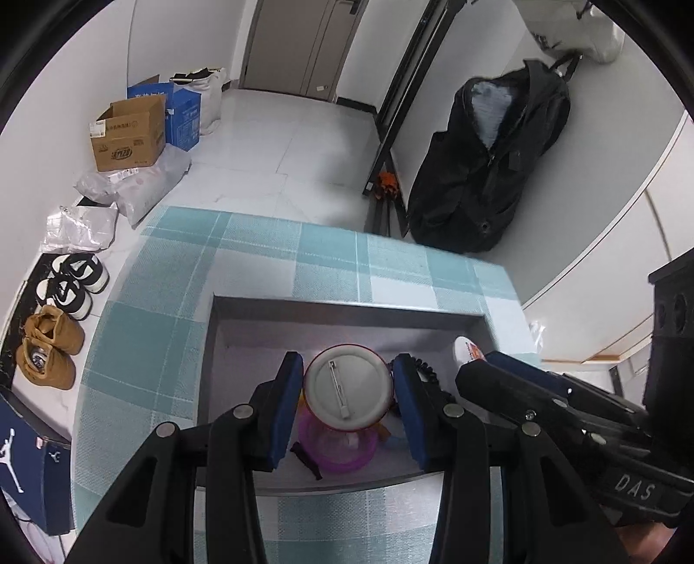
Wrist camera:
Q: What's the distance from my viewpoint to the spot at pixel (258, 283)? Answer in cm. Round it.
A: Approx. 21 centimetres
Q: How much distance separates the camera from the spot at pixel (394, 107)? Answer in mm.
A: Approx. 1562 millimetres
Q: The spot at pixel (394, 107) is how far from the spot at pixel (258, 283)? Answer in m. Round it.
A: Approx. 1.95 metres
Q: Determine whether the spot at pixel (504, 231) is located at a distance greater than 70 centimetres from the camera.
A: No
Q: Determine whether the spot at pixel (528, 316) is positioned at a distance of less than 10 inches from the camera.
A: No
